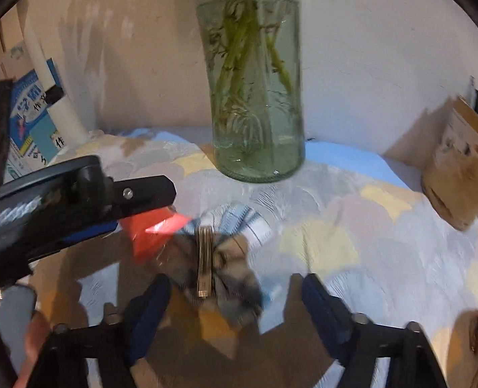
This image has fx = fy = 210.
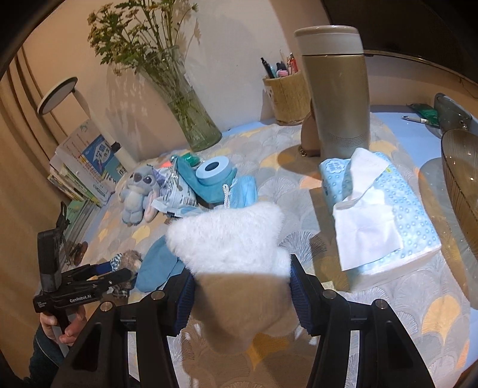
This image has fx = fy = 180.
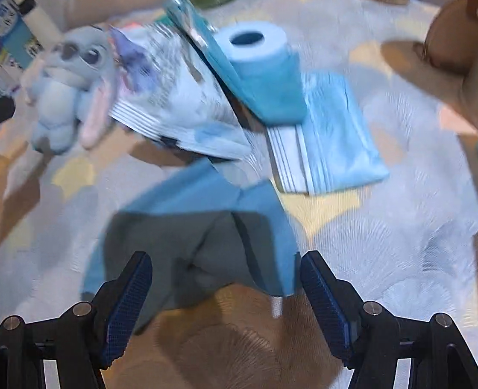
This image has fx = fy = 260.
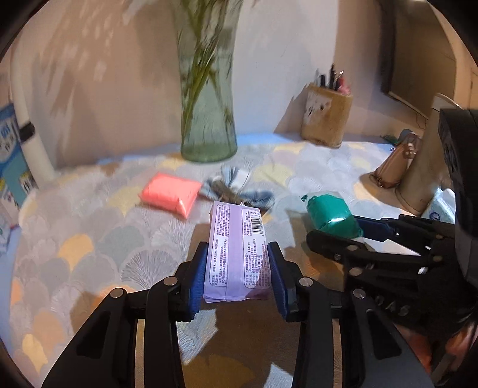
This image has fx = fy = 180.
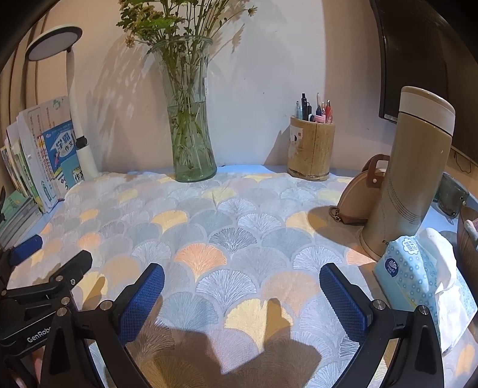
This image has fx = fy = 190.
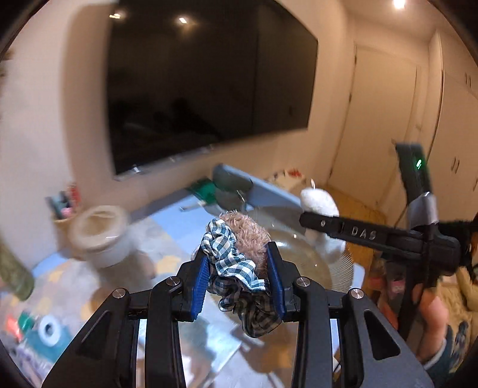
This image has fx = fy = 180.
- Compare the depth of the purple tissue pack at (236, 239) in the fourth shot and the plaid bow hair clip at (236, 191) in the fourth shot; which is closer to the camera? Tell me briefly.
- It looks like the purple tissue pack is nearer.
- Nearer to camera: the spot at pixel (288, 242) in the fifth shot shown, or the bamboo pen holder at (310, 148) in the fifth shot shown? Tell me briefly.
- the spot at pixel (288, 242) in the fifth shot shown
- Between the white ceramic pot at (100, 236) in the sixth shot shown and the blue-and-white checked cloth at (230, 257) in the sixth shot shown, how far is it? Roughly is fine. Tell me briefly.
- Close to 13 cm.
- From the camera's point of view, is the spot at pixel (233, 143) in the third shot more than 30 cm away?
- no
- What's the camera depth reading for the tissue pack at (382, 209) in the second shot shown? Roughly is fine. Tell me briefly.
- It's 12 cm away.
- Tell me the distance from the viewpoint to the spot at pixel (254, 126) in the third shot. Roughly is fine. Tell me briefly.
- I'd say 18 cm.
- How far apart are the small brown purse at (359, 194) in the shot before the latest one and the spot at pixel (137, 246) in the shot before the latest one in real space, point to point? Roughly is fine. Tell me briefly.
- It comes to 30 cm.
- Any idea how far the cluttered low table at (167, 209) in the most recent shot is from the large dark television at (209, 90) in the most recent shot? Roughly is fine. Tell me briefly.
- 34 cm
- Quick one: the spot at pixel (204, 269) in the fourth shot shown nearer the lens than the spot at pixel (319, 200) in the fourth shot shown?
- yes
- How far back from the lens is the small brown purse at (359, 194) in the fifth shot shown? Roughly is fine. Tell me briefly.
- It's about 21 cm away.
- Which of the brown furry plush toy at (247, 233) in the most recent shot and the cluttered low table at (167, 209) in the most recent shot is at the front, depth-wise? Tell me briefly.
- It's the brown furry plush toy.
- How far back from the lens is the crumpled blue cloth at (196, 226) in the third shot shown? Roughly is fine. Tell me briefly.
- Somewhere near 15 cm.
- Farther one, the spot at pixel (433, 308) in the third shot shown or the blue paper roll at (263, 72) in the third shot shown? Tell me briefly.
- I'd go with the blue paper roll at (263, 72) in the third shot shown.
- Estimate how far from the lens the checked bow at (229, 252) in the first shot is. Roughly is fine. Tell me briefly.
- Depth: 13 cm.
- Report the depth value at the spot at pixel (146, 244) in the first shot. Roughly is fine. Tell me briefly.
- Close to 13 cm.
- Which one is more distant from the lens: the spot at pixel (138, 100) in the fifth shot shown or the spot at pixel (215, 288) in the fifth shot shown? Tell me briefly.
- The spot at pixel (138, 100) in the fifth shot shown is further away.
